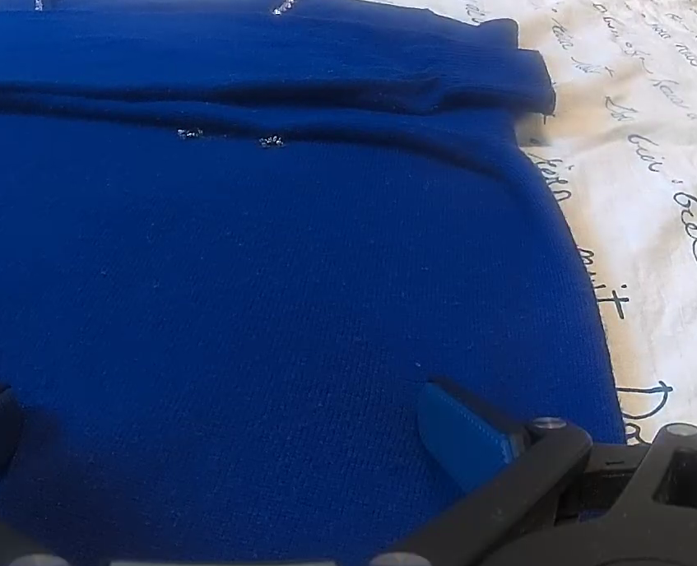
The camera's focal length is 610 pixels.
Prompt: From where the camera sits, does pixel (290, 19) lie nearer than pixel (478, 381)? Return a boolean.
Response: False

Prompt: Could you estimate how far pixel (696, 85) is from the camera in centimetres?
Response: Maybe 37.6 cm.

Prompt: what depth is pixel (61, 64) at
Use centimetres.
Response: Approximately 25.5 cm.

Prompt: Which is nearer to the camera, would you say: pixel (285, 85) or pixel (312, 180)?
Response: Pixel (312, 180) is nearer.

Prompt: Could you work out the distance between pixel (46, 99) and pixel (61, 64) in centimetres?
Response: My estimate is 3.1 cm.

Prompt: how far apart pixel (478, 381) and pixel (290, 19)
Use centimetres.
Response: That's roughly 26.3 cm.

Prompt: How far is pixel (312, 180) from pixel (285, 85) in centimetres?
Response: Somewhere around 6.0 cm.

